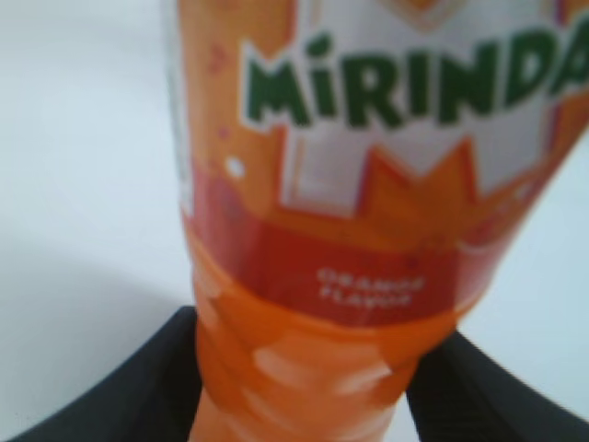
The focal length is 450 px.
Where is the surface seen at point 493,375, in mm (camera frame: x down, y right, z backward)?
(31, 37, -84)

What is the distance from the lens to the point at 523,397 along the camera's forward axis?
7.8cm

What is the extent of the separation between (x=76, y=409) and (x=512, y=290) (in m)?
0.181

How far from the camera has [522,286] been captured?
0.202 m

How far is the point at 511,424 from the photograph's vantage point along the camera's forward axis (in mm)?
70

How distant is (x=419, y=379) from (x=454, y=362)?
21mm

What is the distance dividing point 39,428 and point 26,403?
3.77 inches

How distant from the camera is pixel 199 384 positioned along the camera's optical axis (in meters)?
0.110

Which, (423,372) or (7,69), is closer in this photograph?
(423,372)

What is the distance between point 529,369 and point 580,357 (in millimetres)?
24

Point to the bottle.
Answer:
(360, 230)

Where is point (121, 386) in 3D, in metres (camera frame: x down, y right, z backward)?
(0.032, -0.031, -0.082)

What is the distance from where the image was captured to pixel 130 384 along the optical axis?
0.269 ft

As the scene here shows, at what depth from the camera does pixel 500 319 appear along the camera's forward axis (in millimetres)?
188

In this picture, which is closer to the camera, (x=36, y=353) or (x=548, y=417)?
(x=548, y=417)

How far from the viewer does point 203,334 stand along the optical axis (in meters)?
0.109

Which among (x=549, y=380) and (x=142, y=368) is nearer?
(x=142, y=368)

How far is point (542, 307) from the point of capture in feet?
0.640
